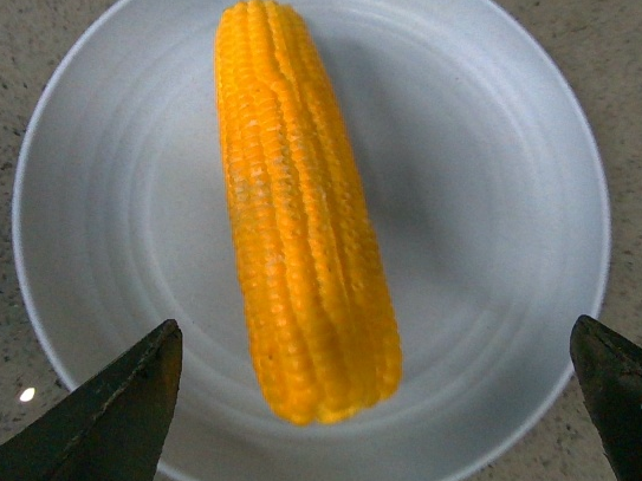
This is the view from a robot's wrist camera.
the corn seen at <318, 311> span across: 4.6 cm
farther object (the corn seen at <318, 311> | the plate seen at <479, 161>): The plate
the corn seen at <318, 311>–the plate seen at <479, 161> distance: 11.3 cm
